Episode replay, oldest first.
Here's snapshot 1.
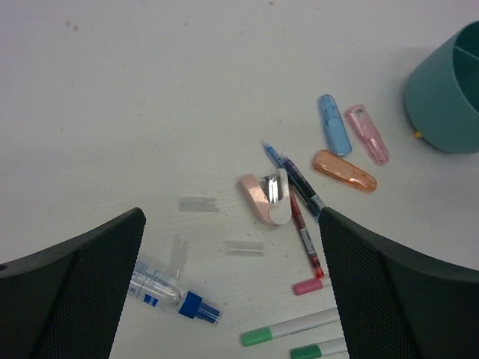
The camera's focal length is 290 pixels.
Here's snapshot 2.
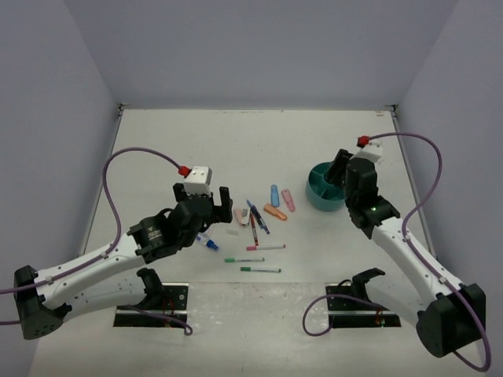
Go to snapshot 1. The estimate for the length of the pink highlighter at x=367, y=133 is 85 mm.
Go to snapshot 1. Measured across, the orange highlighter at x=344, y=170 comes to 25 mm.
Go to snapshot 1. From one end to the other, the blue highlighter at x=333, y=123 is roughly 87 mm.
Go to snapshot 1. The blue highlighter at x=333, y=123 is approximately 26 mm in width.
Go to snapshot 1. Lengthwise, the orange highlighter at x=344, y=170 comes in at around 88 mm.
